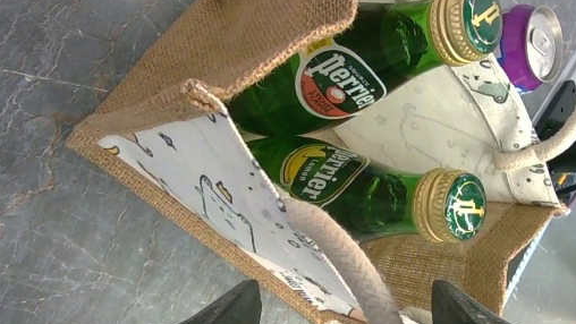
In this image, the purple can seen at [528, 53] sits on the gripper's right.
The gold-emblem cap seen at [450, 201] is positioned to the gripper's right.
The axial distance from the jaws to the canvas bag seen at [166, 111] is 3.9cm.
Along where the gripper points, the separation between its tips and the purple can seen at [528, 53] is 21.4cm.
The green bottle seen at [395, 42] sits 10.1cm from the gripper's fingertips.
